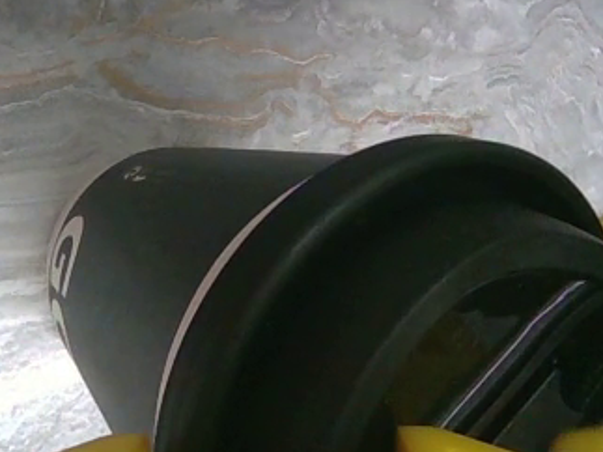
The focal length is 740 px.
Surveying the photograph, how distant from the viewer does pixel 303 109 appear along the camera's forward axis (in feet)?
0.723

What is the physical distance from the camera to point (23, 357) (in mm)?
186

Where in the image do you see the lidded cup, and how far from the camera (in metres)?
[137,288], 0.123 metres

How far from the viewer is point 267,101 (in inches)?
8.37

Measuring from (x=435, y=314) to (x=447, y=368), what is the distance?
0.012 meters

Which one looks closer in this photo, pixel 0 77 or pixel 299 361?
pixel 299 361

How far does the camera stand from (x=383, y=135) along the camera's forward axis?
0.241 meters

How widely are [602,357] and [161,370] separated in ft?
0.218

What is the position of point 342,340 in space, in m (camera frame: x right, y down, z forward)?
(0.005, 0.014, 0.088)

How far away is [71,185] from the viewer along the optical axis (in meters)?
0.184

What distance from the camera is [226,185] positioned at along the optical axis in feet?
0.414

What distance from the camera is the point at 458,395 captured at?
9.9cm

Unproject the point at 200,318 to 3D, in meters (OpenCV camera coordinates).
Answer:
(-0.013, 0.012, 0.093)

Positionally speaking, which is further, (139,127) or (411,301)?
(139,127)

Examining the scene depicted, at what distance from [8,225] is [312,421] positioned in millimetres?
120

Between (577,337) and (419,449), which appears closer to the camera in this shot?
(419,449)

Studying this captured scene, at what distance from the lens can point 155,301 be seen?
11.5 centimetres

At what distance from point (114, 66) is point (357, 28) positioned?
8.0cm
